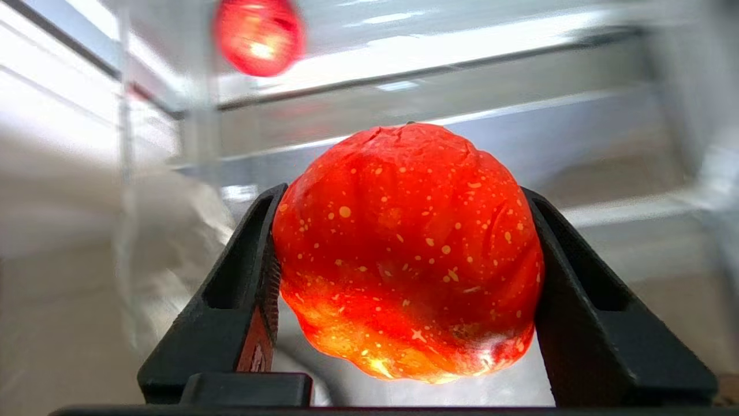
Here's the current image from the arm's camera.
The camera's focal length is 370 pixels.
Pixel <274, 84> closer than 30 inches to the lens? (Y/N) Y
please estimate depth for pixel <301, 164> roughly 16.1 inches
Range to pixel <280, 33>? roughly 12.7 inches
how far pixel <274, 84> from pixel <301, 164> roughly 3.8 inches
